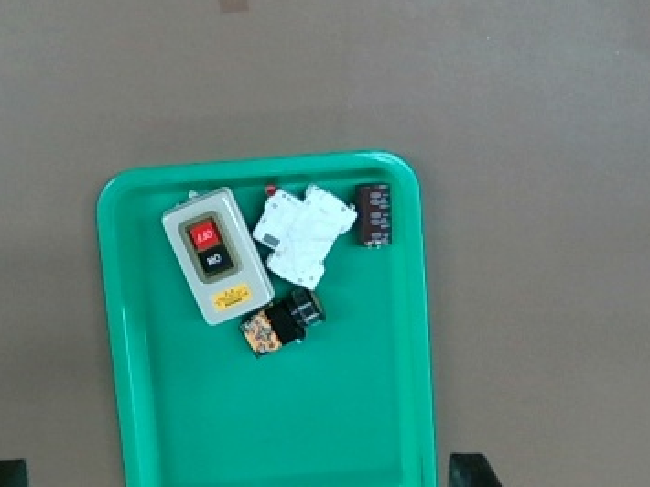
* **viewer distance to the spot at pixel x=497, y=81:** 59.4 centimeters
* **d(the spot at pixel x=563, y=43, the spot at pixel x=270, y=118):** 25.2 centimeters
* **the spot at pixel x=286, y=196 range from camera:** 56.9 centimeters
* **distance from camera to the spot at pixel x=10, y=332:** 60.5 centimeters
* **depth of the spot at pixel x=641, y=293:** 63.4 centimeters
